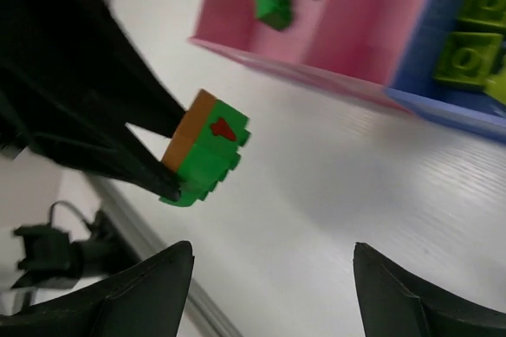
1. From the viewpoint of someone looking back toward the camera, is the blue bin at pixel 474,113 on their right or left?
left
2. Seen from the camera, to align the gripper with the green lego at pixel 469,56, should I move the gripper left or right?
right
